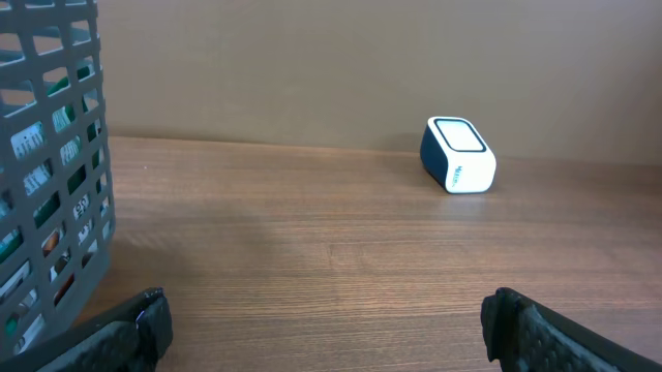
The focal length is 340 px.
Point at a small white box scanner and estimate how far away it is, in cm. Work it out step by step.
Pixel: (458, 159)
Edges: (420, 155), (493, 155)
Size in the image = 493 - 420 = 73 px
Real size: about 11.7 cm
Distance from the camera = focal length * real size / size in the image = 340 * 11.7 / 73 = 54.5 cm
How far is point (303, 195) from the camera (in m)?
0.482
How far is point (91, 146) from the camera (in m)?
0.244
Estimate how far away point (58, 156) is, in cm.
20.1
